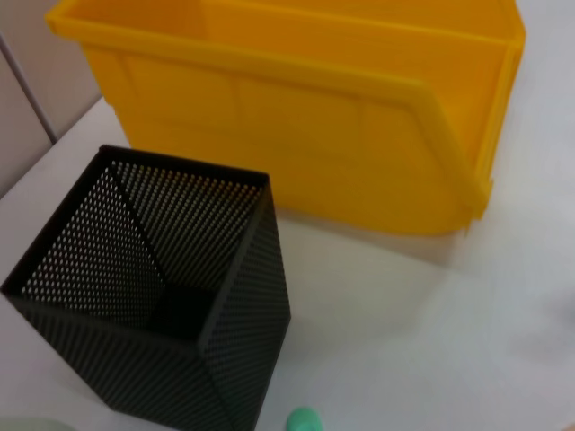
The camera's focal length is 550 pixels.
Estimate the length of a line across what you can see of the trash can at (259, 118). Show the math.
Real size ~ 21.1 cm
Edge pixels: (119, 118), (503, 118)
Apparent size = 503 - 119 = 384 px
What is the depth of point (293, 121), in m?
0.259
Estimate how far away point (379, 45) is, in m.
0.349
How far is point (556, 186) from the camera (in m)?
0.327
